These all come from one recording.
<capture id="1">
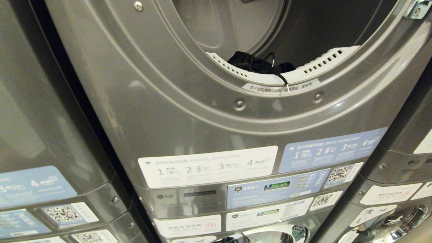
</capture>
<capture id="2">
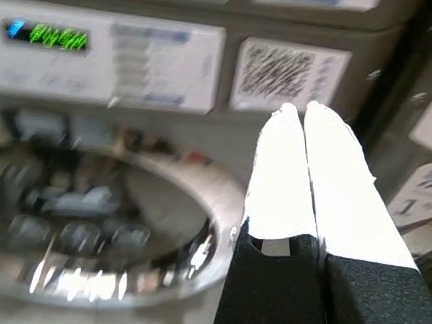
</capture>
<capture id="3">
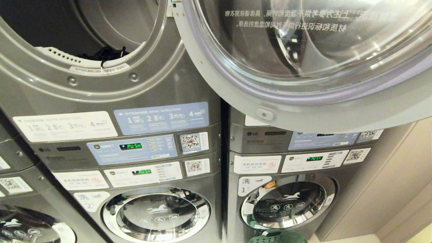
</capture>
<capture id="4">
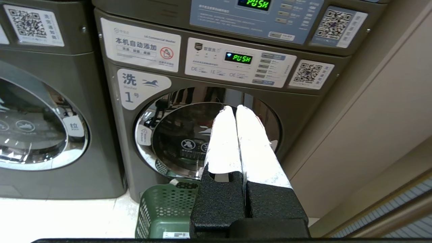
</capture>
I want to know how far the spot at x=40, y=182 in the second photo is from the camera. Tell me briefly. Close to 0.620 metres.
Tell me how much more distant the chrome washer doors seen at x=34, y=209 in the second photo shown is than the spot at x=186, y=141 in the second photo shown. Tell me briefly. Around 0.170 metres, I think.
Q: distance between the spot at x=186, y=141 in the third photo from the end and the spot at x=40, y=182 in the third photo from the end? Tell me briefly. roughly 0.235 metres
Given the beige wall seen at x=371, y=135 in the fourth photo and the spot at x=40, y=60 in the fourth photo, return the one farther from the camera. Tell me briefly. the beige wall seen at x=371, y=135 in the fourth photo
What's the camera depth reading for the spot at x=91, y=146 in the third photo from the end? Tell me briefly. I'd estimate 0.534 metres.
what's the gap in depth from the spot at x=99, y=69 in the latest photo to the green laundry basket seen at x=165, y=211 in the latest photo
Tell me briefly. About 0.457 metres further away.
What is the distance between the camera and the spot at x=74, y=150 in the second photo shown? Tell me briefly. About 0.554 metres from the camera.
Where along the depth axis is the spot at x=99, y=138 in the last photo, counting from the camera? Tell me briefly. Looks like 0.832 metres.
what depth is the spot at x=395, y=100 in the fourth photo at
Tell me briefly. That's 0.673 metres.
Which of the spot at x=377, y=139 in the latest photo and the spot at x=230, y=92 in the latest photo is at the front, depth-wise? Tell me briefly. The spot at x=230, y=92 in the latest photo is closer to the camera.
